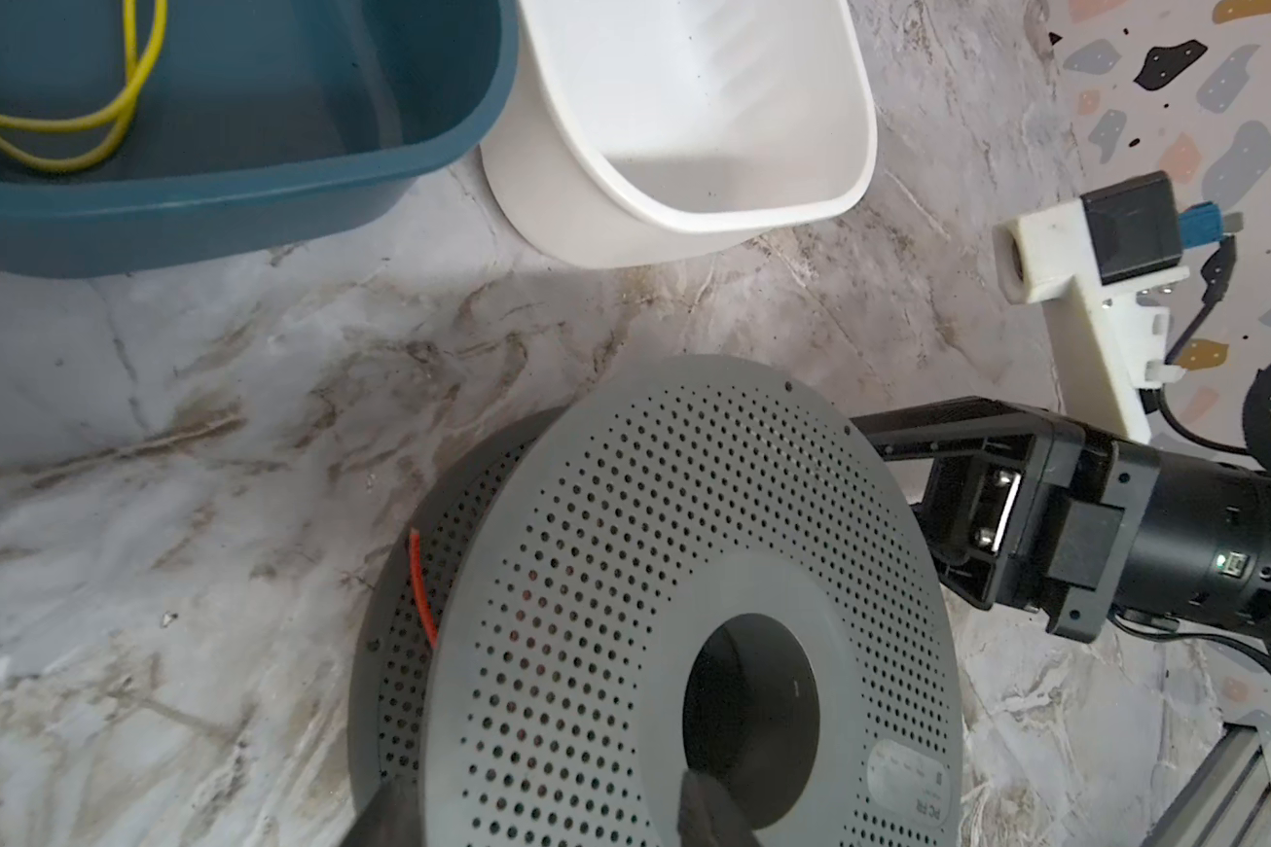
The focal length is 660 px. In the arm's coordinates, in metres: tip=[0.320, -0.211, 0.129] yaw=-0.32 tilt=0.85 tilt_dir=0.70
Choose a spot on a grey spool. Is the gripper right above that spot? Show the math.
Grey spool: pixel (700, 505)
Going straight down, the gripper lands at: (425, 764)
Error right in the image ~ 0.077 m
Error up in the image ~ 0.055 m
Image right, in the arm's axes = (cos(yaw), sin(yaw)) = (cos(-0.32), sin(-0.32)) = (0.949, -0.315)
Image up, in the arm's axes = (-sin(yaw), cos(yaw)) = (0.315, 0.949)
Move = error right * image right + error up * image up = 0.077 * (0.949, -0.315) + 0.055 * (0.315, 0.949) = (0.090, 0.028) m
Goal = tip + move = (0.320, -0.211) + (0.090, 0.028) = (0.410, -0.183) m
Distance to move = sqrt(0.090**2 + 0.028**2) = 0.094 m
Lined up (within 0.02 m)? 0.094 >= 0.02, so no
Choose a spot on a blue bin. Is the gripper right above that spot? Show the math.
Blue bin: pixel (337, 67)
Going straight down, the gripper lands at: (425, 764)
Error right in the image ~ -0.018 m
Error up in the image ~ 0.192 m
Image right, in the arm's axes = (cos(yaw), sin(yaw)) = (cos(-0.32), sin(-0.32)) = (0.949, -0.315)
Image up, in the arm's axes = (-sin(yaw), cos(yaw)) = (0.315, 0.949)
Move = error right * image right + error up * image up = -0.018 * (0.949, -0.315) + 0.192 * (0.315, 0.949) = (0.043, 0.188) m
Goal = tip + move = (0.320, -0.211) + (0.043, 0.188) = (0.363, -0.023) m
Distance to move = sqrt(0.043**2 + 0.188**2) = 0.193 m
Lined up (within 0.02 m)? 0.193 >= 0.02, so no
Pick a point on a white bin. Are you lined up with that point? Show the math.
White bin: pixel (687, 132)
Going straight down, the gripper lands at: (425, 764)
Error right in the image ~ 0.137 m
Error up in the image ~ 0.231 m
Image right, in the arm's axes = (cos(yaw), sin(yaw)) = (cos(-0.32), sin(-0.32)) = (0.949, -0.315)
Image up, in the arm's axes = (-sin(yaw), cos(yaw)) = (0.315, 0.949)
Move = error right * image right + error up * image up = 0.137 * (0.949, -0.315) + 0.231 * (0.315, 0.949) = (0.203, 0.176) m
Goal = tip + move = (0.320, -0.211) + (0.203, 0.176) = (0.523, -0.035) m
Distance to move = sqrt(0.203**2 + 0.176**2) = 0.269 m
Lined up (within 0.02 m)? 0.269 >= 0.02, so no
